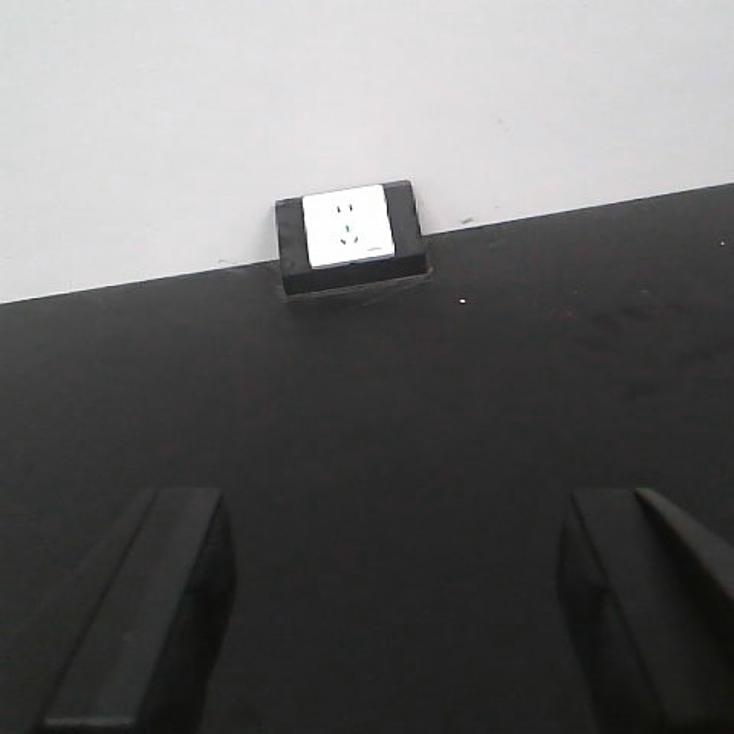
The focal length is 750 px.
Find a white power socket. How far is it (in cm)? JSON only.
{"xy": [349, 228], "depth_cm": 76.1}
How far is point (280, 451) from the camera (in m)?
0.564
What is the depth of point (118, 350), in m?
0.712
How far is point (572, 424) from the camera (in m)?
0.547
